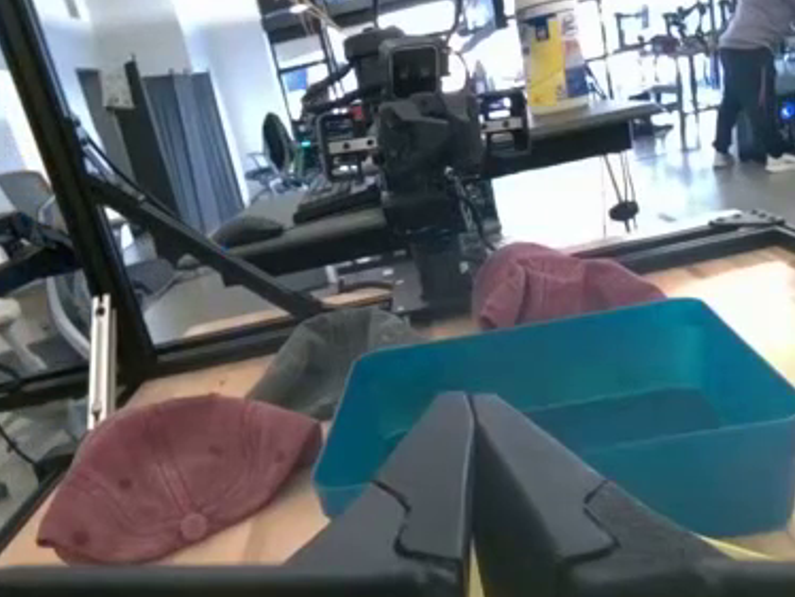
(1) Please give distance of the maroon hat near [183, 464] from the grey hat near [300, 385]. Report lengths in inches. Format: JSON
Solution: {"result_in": 5.8}
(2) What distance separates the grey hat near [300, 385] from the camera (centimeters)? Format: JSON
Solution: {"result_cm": 60.2}
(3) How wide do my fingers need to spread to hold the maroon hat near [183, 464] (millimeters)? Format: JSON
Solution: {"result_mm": 97}
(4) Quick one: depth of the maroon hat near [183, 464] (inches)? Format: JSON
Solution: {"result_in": 18.7}
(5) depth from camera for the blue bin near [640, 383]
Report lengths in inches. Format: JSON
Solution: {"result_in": 19.5}
